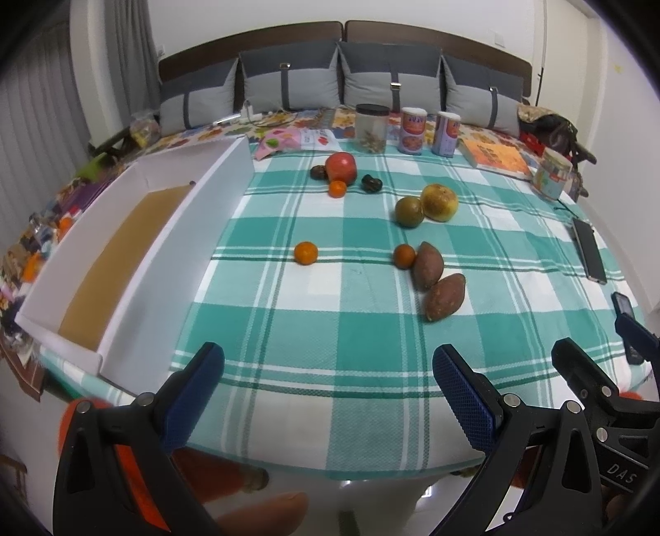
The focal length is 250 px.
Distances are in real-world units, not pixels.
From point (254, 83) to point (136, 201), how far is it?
3.509 feet

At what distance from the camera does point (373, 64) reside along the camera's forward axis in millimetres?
992

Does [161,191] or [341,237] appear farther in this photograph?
[161,191]

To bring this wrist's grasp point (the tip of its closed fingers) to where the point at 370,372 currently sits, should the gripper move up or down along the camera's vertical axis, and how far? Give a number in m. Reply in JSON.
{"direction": "down", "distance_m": 0.065}

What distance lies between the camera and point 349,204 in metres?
0.427

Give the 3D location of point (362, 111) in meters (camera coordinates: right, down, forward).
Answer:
(0.084, -0.377, 0.508)

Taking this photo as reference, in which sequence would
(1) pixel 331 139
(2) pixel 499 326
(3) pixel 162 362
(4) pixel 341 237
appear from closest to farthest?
1. (3) pixel 162 362
2. (2) pixel 499 326
3. (4) pixel 341 237
4. (1) pixel 331 139

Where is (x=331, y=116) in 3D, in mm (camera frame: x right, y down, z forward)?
(22, -765, 1075)

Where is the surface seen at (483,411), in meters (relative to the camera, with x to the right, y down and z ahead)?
(0.051, 0.045, 0.062)

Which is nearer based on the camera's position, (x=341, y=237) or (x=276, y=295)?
(x=276, y=295)

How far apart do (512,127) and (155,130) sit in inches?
85.36

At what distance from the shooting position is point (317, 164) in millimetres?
541

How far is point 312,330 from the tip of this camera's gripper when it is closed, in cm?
14.9

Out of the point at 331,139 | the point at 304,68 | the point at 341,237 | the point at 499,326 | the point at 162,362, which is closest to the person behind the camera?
the point at 162,362

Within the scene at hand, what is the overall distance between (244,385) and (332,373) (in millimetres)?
92

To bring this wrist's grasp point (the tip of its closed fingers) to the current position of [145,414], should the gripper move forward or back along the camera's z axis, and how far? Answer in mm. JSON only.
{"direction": "back", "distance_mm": 75}

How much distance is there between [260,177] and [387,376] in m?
0.465

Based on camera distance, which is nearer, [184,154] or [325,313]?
[325,313]

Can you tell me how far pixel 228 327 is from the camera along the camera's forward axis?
0.280 meters

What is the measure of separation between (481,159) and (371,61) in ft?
3.102

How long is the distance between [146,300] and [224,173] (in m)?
0.250

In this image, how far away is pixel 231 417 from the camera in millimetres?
210

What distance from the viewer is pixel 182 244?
27.6cm

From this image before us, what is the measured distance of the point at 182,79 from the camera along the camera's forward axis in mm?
1057

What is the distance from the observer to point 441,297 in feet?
0.838

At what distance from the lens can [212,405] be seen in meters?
0.217

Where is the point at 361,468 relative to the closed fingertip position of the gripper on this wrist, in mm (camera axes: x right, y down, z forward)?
(32, 142, 48)
